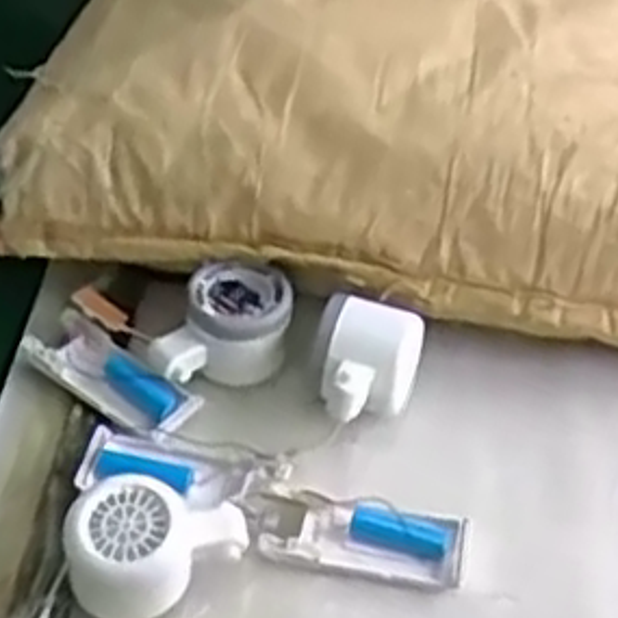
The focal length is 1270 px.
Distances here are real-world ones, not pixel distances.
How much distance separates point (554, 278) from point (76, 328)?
10.75 inches

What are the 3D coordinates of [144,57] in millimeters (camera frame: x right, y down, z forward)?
(-94, -145, 727)

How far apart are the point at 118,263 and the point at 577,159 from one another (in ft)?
0.87

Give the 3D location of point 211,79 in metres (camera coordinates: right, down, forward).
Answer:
(-0.054, -0.128, 0.704)

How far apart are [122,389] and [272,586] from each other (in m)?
0.14

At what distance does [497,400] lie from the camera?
73.4cm

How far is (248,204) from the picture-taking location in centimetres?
69.2

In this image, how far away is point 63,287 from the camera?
767 millimetres

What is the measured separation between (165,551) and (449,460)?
172mm

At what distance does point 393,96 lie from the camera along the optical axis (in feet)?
2.32

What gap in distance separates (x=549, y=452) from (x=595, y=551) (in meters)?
0.09

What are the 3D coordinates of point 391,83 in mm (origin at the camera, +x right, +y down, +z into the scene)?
(47, -128, 709)

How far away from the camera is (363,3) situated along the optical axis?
29.22 inches

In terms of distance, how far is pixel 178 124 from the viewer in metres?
0.70

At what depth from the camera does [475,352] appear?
2.412 ft

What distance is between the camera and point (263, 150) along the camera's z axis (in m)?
0.70

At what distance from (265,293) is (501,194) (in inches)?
5.58

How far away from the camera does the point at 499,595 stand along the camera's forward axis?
2.083 ft
